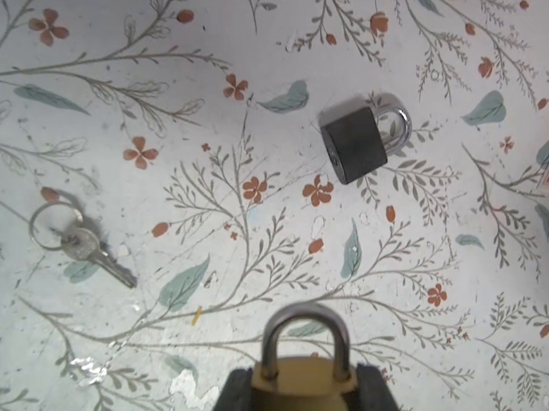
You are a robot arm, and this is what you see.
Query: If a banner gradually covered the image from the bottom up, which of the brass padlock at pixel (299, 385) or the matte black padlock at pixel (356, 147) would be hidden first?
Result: The brass padlock.
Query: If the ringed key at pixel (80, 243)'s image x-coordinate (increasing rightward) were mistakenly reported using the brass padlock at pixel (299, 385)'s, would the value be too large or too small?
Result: Too large.
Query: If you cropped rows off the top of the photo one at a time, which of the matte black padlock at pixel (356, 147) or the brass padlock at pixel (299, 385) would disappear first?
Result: The matte black padlock.
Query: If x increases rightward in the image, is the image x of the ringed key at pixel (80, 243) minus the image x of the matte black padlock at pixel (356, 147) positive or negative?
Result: Negative.
